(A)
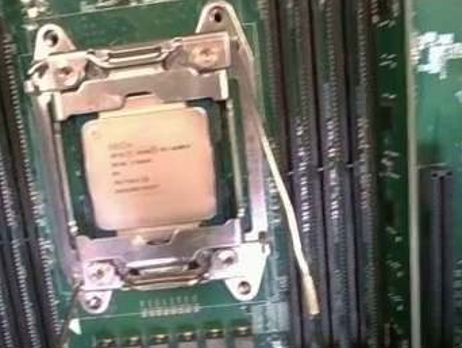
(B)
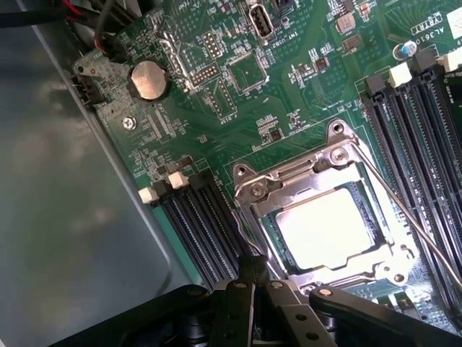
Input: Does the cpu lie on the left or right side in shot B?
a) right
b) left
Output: a
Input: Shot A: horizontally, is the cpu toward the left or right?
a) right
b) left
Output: b
